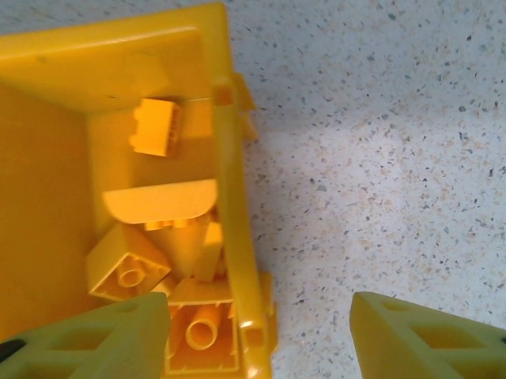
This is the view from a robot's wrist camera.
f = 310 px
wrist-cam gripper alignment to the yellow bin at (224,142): Left by 0.5 inches, then up by 1.5 inches.
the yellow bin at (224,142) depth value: 4.4 inches.
